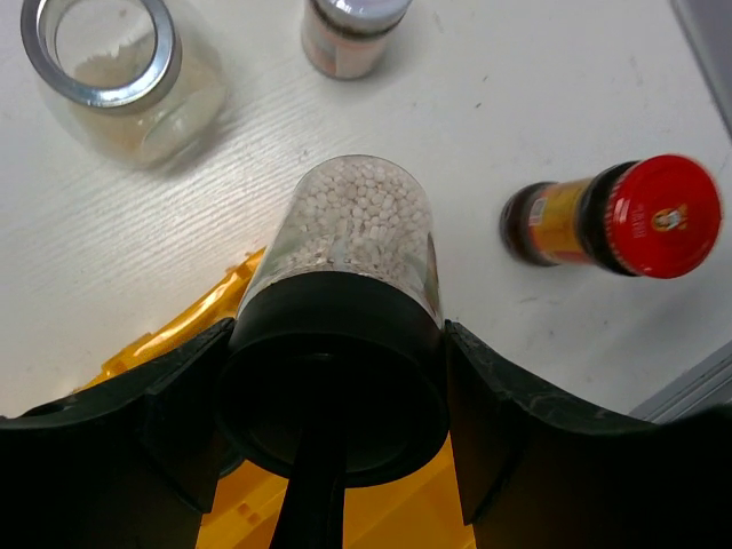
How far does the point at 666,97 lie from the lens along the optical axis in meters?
0.377

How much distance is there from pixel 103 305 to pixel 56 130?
0.407 ft

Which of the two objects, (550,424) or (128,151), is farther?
(128,151)

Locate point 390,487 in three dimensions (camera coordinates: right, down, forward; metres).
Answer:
(0.027, 0.169, 0.362)

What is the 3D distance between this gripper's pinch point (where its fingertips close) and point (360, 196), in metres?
0.054

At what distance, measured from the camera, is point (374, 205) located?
0.550ft

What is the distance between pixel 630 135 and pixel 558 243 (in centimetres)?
16.5

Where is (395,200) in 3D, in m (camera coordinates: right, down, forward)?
(0.015, -0.030, 0.176)

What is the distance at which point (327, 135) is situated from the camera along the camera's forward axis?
0.335 m

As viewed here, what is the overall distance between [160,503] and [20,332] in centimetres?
30.0

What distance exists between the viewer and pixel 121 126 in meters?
0.238

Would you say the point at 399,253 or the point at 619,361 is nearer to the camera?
the point at 399,253

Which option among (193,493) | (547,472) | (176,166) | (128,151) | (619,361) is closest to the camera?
(547,472)

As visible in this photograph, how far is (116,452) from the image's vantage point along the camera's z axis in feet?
0.232

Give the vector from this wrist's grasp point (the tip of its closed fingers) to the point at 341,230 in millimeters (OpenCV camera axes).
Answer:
(0, -33, 0)

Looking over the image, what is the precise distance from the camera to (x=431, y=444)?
121 millimetres

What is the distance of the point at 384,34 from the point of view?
268 millimetres

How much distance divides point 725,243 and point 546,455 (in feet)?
1.488

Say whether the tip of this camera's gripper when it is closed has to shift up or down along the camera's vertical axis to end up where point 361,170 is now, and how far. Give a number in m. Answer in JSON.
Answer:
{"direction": "up", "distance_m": 0.062}

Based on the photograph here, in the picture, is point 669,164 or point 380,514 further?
point 380,514

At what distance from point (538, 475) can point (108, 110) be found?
242 millimetres

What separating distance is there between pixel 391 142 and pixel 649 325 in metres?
0.277

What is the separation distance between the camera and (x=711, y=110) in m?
0.385

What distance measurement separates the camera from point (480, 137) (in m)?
0.354

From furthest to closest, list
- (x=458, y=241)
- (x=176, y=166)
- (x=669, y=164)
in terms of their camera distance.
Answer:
(x=458, y=241)
(x=176, y=166)
(x=669, y=164)

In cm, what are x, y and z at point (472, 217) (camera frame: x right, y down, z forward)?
(9.2, -4.9, 35.8)

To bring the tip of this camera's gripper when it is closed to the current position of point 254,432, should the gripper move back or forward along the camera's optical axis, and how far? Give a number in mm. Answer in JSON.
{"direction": "back", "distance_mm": 29}
